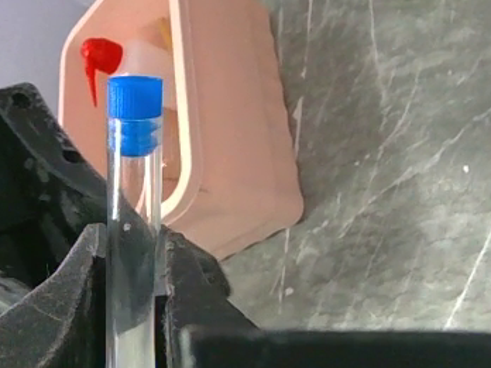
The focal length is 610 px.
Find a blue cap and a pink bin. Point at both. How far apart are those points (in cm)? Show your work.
Blue cap: at (131, 92), depth ≈ 13.5 cm
Pink bin: at (232, 198), depth ≈ 46.1 cm
Gap in the image plane ≈ 7.1 cm
Depth gap = 46.1 - 13.5 = 32.6 cm
Straight-line distance = √(gap in the image plane² + depth gap²) = √(7.1² + 32.6²) = 33.4 cm
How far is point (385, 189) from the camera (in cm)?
46.3
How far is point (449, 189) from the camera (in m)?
0.421
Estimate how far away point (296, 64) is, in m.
0.583
